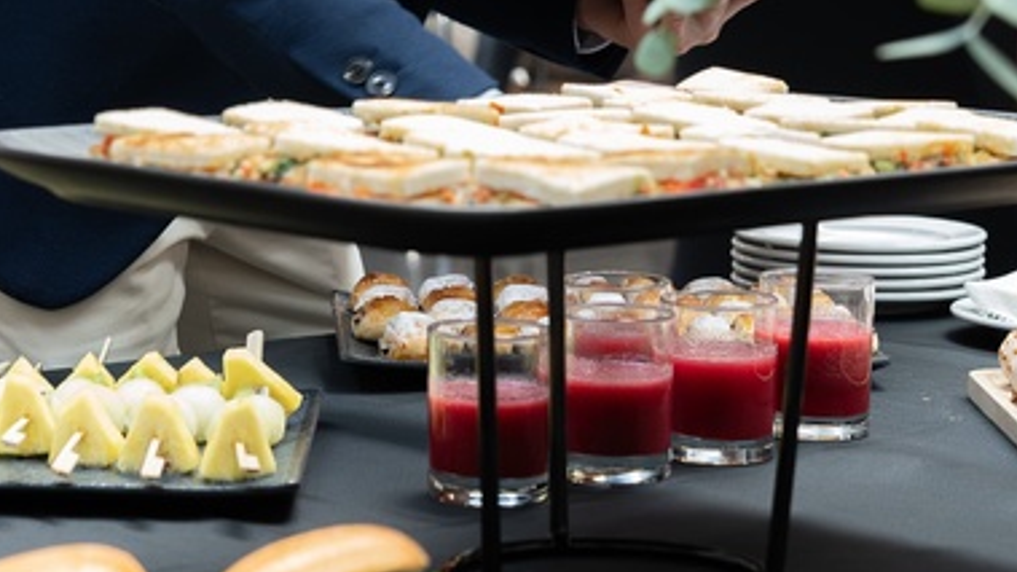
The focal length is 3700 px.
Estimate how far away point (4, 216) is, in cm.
238.4
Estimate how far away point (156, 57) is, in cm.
234.0
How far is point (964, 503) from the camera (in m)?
1.828
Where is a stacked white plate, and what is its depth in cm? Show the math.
Pixel: (876, 253)
Edges: (733, 245), (983, 261)
Apparent span = √((983 - 733)² + (261 - 245)²) = 251 px
Real span ≈ 16.1 cm
Depth = focal length · real span / apparent span = 3700 · 16.1 / 251 = 237.3 cm
